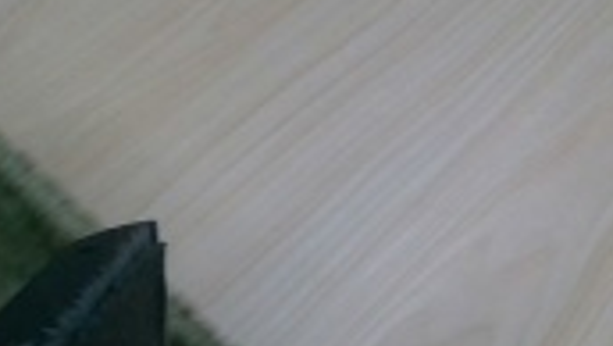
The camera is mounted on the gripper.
- Depth difference? the surface at (x=151, y=144) vs. the surface at (x=386, y=322). [centimetres]
- around 5.8 cm
- Need depth of the surface at (x=497, y=123) from the camera. [centimetres]
- around 32.2 cm
- How far off is the surface at (x=468, y=329) from the surface at (x=272, y=94)? [centimetres]
- around 13.6 cm
- Is the surface at (x=468, y=329) set back farther from the camera than the surface at (x=422, y=37)?
- no
- the surface at (x=290, y=308) further than 10 cm from cam
- yes
- What's the camera's distance to the surface at (x=272, y=94)? [centimetres]
- around 34.0 cm
